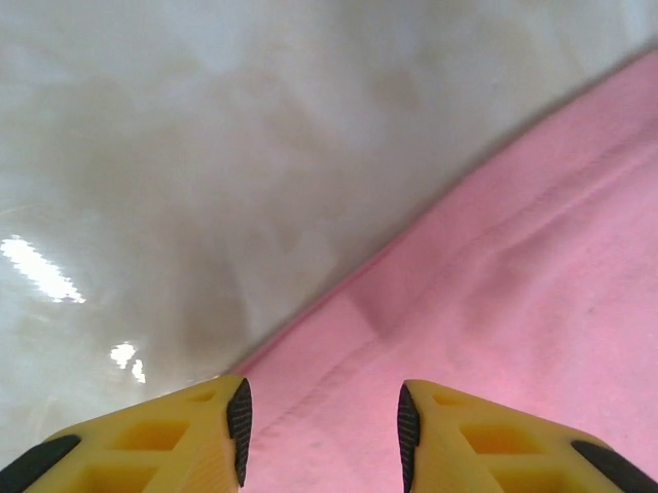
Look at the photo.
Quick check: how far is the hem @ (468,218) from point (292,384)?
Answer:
Approximately 6.7 centimetres.
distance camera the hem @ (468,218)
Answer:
Approximately 11.2 centimetres.
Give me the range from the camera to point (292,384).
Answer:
Approximately 11.1 centimetres.
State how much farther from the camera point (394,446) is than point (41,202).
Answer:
Approximately 3.5 centimetres.
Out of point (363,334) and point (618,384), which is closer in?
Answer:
Point (363,334).
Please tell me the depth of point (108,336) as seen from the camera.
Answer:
Approximately 9.7 centimetres.
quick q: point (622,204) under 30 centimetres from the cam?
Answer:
Yep.
